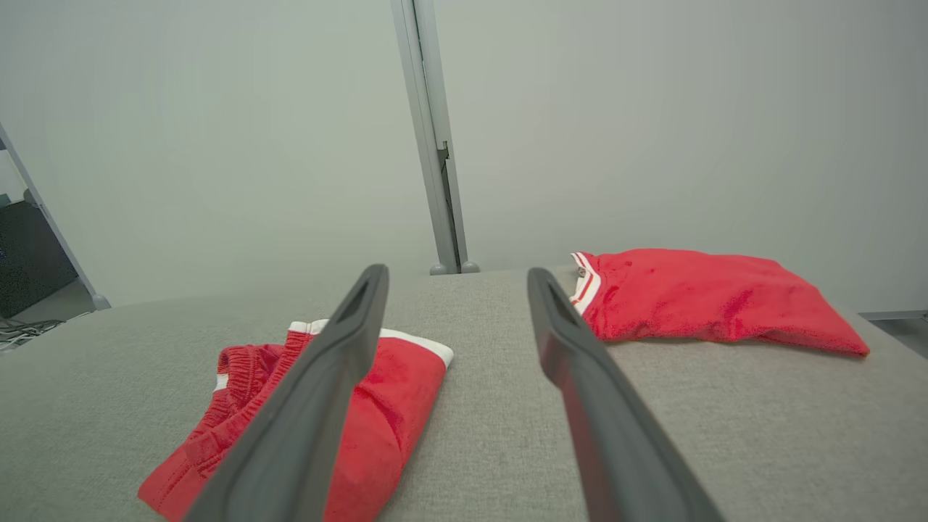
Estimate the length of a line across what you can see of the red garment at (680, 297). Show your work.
Real span ≈ 21.4 cm
Opposite edges: (576, 291), (830, 306)
Span in the image = √((830 − 576)² + (306 − 291)²) = 254 px
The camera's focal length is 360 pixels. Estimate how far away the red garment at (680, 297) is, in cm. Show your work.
Depth = focal length × real span ÷ span in the image = 360 × 21.4 ÷ 254 = 30.3 cm
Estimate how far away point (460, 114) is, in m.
0.661
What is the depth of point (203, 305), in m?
0.505
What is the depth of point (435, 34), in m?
0.611
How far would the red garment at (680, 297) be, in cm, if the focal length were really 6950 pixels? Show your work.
Depth = focal length × real span ÷ span in the image = 6950 × 21.4 ÷ 254 = 585.6 cm
